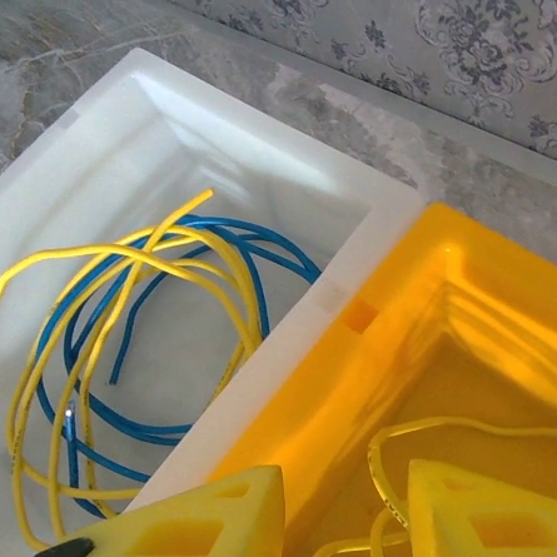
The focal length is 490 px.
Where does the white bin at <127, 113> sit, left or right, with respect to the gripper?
left

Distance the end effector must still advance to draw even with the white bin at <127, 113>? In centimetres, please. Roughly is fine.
11

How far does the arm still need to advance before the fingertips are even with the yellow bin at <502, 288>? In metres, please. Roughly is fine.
0.03

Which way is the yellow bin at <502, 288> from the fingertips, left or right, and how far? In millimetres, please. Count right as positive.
36

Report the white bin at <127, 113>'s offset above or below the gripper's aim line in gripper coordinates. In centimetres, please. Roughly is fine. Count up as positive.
6

